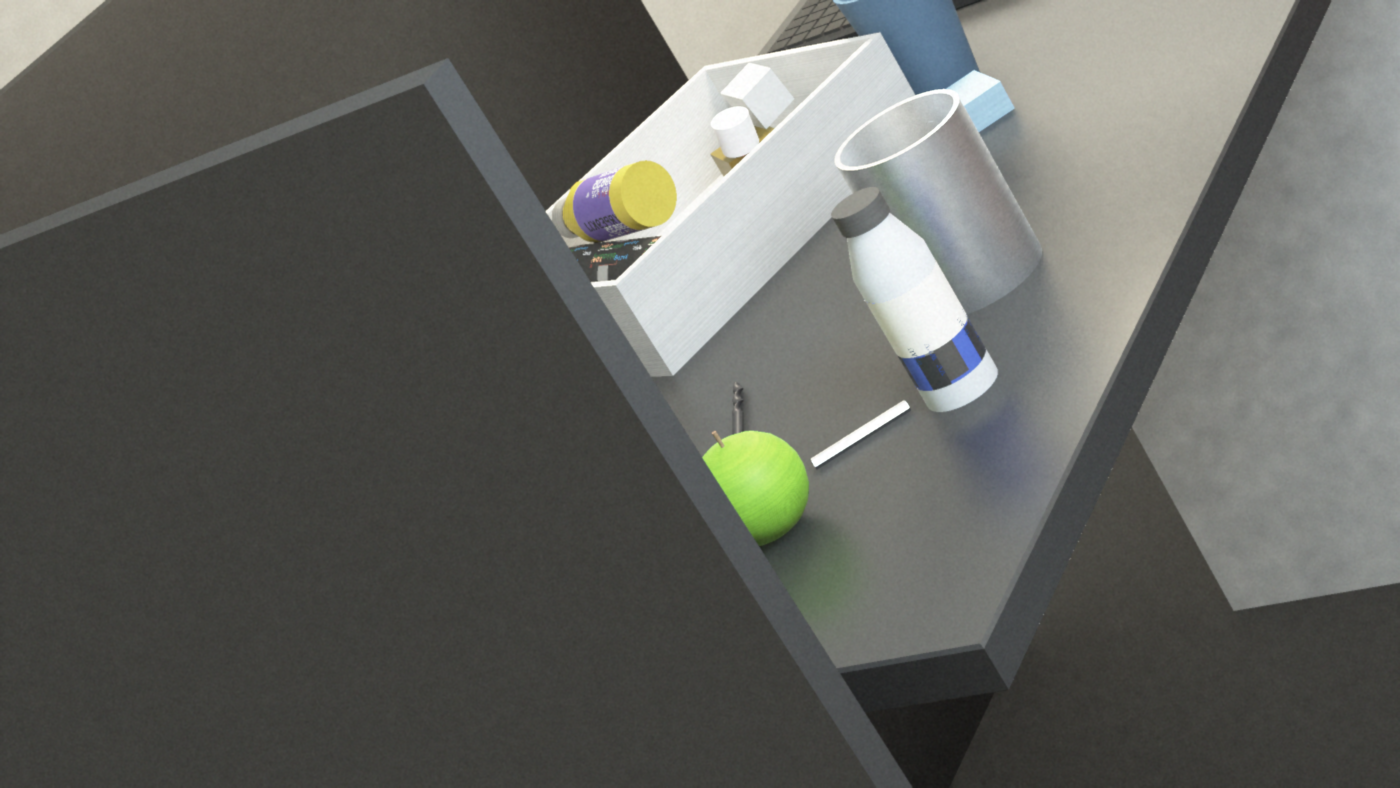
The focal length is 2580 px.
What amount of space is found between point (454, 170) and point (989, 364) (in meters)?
0.52

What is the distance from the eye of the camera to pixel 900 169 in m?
1.50

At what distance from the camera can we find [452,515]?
1.12 metres

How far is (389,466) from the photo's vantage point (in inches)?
44.07

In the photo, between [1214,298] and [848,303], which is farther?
[1214,298]

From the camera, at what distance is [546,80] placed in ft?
7.97

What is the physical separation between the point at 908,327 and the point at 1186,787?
3.970 feet

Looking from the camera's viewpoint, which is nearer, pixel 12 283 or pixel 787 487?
pixel 12 283

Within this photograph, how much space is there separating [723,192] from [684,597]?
26.78 inches

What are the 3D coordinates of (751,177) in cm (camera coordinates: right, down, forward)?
(3.5, -14.7, 175.1)

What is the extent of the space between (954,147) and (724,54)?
2.20 metres

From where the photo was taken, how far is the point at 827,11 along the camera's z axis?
214.4cm

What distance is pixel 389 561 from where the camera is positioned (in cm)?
115.8

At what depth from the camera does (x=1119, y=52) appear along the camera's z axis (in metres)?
1.77

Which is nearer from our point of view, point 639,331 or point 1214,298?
point 639,331

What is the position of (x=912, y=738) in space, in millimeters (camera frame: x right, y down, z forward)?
(221, 358, 2679)

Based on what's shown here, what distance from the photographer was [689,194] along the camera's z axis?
1965 mm
